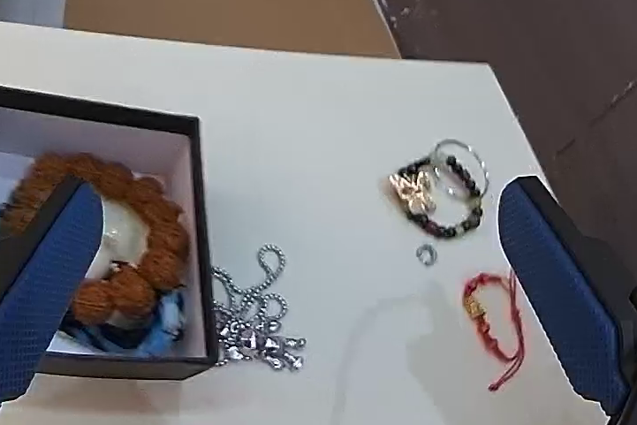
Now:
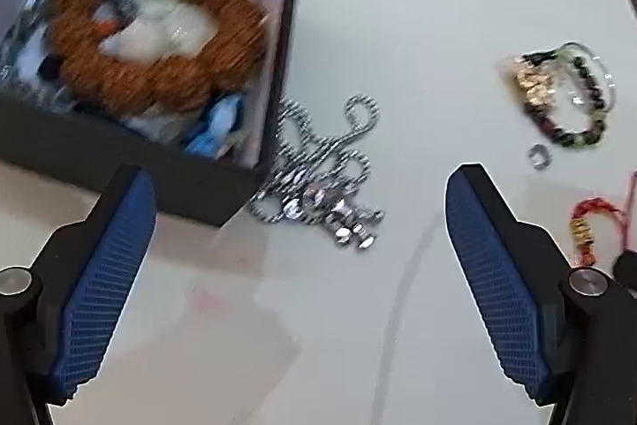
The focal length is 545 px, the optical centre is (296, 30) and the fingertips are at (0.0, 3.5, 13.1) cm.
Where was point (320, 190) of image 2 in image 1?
[252, 334]
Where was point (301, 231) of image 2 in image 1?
[245, 367]
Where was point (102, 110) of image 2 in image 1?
[77, 325]
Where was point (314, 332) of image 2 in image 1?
out of view
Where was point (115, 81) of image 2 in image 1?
[82, 301]
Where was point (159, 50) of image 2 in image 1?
[106, 264]
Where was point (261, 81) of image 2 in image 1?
[191, 272]
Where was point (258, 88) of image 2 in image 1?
[190, 280]
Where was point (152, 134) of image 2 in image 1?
[121, 338]
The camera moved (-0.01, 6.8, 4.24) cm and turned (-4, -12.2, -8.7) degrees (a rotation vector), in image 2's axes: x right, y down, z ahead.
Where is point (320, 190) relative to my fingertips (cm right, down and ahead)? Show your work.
Same point in image 1: (252, 334)
Lens distortion: too large to triangulate
Depth by eye ≈ 21.0 cm
Right of the camera ≈ 1.0 cm
Down from the camera ≈ 6.4 cm
Offset = (right, down, depth) − fingertips = (1.0, 6.4, 21.0) − (0.0, 3.5, 13.1) = (1.0, 2.9, 7.9) cm
Would the fingertips close on that exact spot? no
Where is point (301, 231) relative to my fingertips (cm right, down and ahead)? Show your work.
Same point in image 1: (245, 367)
Lens distortion: too large to triangulate
Depth by eye ≈ 19.8 cm
Right of the camera ≈ 0.2 cm
Down from the camera ≈ 7.7 cm
Offset = (right, down, depth) − fingertips = (0.2, 7.7, 19.8) − (0.0, 3.5, 13.1) = (0.2, 4.2, 6.7) cm
Would the fingertips close on that exact spot? no
